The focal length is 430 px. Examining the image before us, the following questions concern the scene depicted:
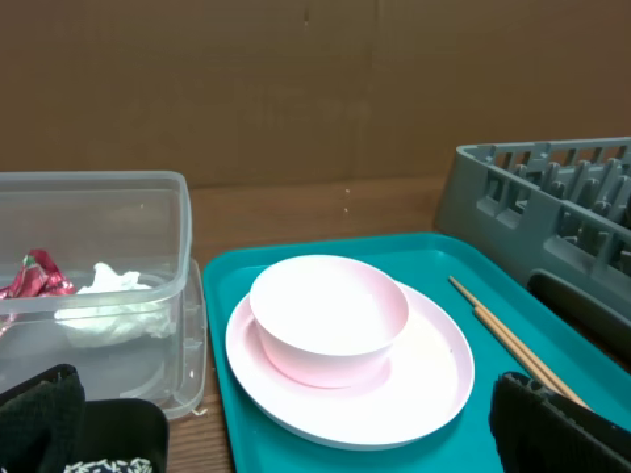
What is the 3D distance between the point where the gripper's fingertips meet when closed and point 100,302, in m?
0.16

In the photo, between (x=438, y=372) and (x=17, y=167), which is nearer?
(x=438, y=372)

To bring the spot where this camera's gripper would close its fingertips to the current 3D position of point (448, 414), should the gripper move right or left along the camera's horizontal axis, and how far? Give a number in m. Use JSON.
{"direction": "right", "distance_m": 0.095}

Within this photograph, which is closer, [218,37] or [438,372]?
[438,372]

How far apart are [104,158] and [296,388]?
422mm

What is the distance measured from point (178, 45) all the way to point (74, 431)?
52.0 centimetres

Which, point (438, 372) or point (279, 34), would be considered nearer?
point (438, 372)

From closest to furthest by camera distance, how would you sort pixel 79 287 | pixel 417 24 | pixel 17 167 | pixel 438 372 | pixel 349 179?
pixel 438 372 → pixel 79 287 → pixel 17 167 → pixel 417 24 → pixel 349 179

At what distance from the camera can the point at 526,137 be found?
768 mm

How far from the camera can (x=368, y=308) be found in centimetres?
34.6

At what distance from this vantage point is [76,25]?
1.539ft

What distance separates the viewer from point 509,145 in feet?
1.93

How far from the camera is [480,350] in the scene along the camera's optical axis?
36.8 cm

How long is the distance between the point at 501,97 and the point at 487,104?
2.8 cm

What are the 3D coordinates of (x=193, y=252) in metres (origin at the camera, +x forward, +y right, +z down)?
(0.460, -0.133, 0.018)

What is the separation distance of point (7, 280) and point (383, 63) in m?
0.53

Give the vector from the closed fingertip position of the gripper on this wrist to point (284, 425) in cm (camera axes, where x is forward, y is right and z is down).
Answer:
(17.2, -1.3, 8.4)

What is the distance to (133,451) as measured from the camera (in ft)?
0.80

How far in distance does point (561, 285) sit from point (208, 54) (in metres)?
0.48

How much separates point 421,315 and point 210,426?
196 mm

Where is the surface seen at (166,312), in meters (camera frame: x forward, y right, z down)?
(0.234, -0.084, 0.042)

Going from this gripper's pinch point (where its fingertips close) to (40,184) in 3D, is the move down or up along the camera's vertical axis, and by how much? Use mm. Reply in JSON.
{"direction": "up", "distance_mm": 78}

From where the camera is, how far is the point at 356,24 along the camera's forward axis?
0.57 meters

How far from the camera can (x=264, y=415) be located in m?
0.29

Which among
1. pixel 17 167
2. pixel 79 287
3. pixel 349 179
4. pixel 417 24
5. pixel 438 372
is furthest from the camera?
pixel 349 179

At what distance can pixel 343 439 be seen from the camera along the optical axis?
0.847ft

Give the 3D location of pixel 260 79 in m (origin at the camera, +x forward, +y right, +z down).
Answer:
(0.567, -0.073, -0.210)
